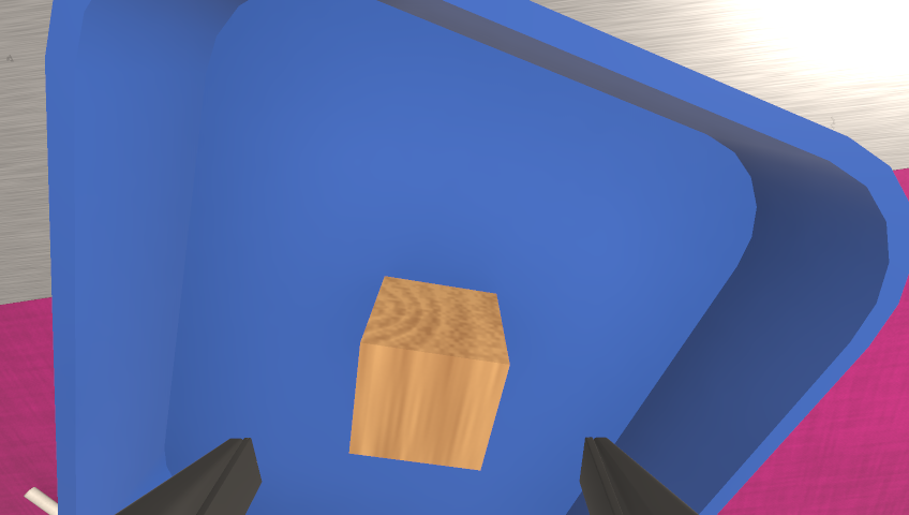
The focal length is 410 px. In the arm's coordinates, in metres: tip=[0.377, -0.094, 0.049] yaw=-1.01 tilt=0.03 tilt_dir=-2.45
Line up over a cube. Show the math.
Cube: pixel (429, 374)
Going straight down, the gripper lands at: (420, 438)
Offset right in the image ≈ 0.003 m
Offset up in the image ≈ 0.019 m
Image right, in the arm's axes = (cos(yaw), sin(yaw)) = (cos(-1.01), sin(-1.01)) = (0.532, -0.847)
Image up, in the arm's axes = (-sin(yaw), cos(yaw)) = (0.847, 0.532)
Move = offset right · image right + offset up · image up = 0.003 · (0.532, -0.847) + 0.019 · (0.847, 0.532) = (0.018, 0.008) m
Target = tip + move = (0.377, -0.094) + (0.018, 0.008) = (0.395, -0.086) m
Length of the move = √(0.018² + 0.008²) = 0.01970 m
Already lined up (within 0.02 m)? 0.01970 < 0.02, so yes
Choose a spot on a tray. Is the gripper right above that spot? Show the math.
Tray: pixel (447, 174)
Going straight down, the gripper lands at: (420, 438)
Offset right in the image ≈ 0.008 m
Offset up in the image ≈ 0.059 m
Image right, in the arm's axes = (cos(yaw), sin(yaw)) = (cos(-1.01), sin(-1.01)) = (0.532, -0.847)
Image up, in the arm's axes = (-sin(yaw), cos(yaw)) = (0.847, 0.532)
Move = offset right · image right + offset up · image up = 0.008 · (0.532, -0.847) + 0.059 · (0.847, 0.532) = (0.054, 0.025) m
Target = tip + move = (0.377, -0.094) + (0.054, 0.025) = (0.431, -0.069) m
Length of the move = √(0.054² + 0.025²) = 0.060 m
Lined up (within 0.02 m)? 0.060 ≥ 0.02, so no
